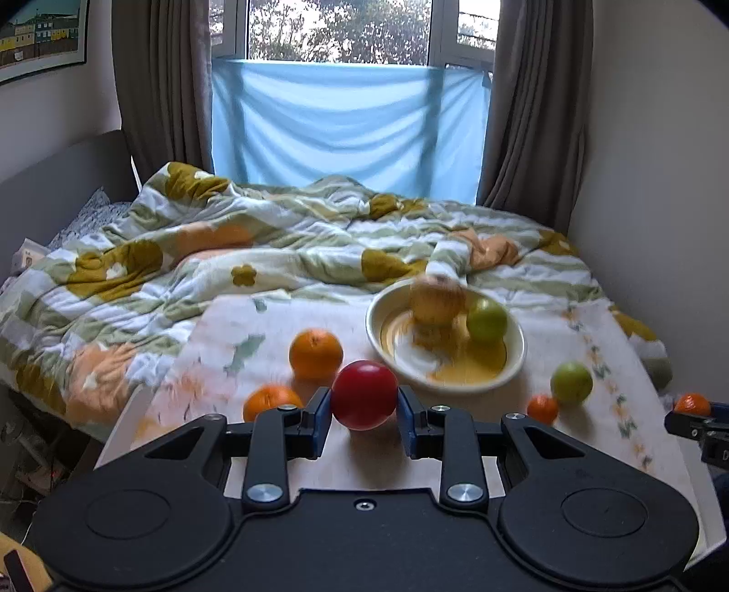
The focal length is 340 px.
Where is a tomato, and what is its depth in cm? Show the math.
Location: (363, 394)
Endpoints: (364, 360), (364, 431)
Size in pixels = 431 - 360 = 71 px
True size ~ 3.0 cm
Distance = focal length * true size / size in pixels = 340 * 3.0 / 71 = 14.4 cm
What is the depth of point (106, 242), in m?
0.819
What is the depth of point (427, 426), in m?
0.105
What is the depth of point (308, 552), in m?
0.046
